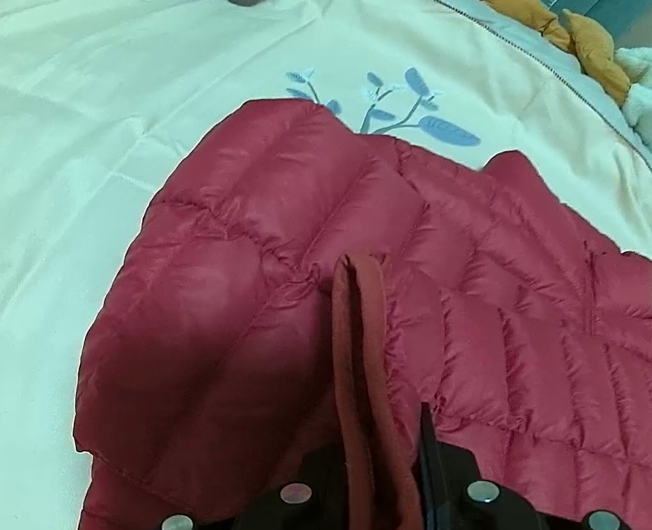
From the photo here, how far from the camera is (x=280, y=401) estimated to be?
0.380ft

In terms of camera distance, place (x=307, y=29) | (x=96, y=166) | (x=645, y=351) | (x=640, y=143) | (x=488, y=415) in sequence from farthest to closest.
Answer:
(x=640, y=143) → (x=307, y=29) → (x=645, y=351) → (x=96, y=166) → (x=488, y=415)

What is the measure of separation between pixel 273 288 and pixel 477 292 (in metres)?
0.090

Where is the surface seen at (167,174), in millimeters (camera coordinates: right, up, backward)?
(-85, 49, -195)

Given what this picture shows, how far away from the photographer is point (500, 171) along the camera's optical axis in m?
0.246

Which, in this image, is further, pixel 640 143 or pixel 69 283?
pixel 640 143

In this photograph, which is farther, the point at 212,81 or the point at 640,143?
the point at 640,143

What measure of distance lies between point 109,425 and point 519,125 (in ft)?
1.417

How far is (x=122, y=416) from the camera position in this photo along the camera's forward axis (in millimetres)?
101

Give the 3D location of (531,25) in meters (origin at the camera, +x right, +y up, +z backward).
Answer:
(0.345, 0.454, -0.553)

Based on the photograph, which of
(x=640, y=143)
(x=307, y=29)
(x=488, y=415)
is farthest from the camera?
(x=640, y=143)

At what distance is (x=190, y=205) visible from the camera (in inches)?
5.15

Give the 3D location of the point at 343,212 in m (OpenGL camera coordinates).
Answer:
(0.006, 0.020, -0.150)

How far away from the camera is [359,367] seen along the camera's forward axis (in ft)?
0.345

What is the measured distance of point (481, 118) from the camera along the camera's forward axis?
35.8cm

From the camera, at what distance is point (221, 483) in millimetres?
102

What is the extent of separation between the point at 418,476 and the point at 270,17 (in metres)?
0.397

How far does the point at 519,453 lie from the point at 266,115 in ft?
0.522

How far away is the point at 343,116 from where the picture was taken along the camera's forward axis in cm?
27.4

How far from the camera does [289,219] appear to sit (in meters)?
0.138

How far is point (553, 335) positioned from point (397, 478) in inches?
4.37

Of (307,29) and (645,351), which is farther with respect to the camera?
(307,29)
